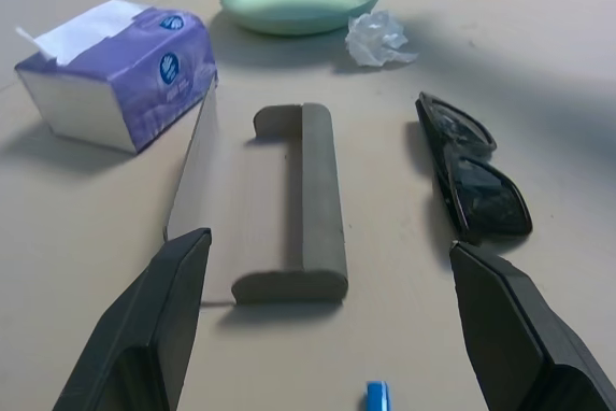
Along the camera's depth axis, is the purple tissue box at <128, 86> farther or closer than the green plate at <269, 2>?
closer
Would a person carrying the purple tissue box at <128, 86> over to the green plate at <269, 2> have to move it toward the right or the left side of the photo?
right
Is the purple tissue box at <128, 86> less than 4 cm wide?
no
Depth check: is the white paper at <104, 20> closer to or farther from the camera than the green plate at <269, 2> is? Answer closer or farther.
closer
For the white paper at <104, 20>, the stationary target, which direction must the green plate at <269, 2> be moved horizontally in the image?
left
